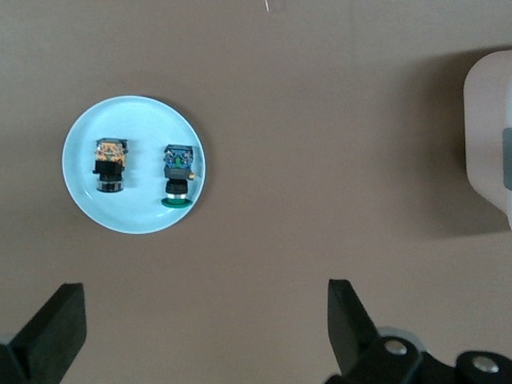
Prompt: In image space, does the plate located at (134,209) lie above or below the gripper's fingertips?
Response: above

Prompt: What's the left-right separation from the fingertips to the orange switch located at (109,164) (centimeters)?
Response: 14.7 cm left

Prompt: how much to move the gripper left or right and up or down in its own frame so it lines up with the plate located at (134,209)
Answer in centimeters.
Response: 12.6 cm left, 7.4 cm down

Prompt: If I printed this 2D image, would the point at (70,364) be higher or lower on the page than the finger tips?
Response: lower

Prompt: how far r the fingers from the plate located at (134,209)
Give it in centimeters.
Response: 41.3 cm

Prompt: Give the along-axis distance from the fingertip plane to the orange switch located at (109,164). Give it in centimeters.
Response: 35.1 cm

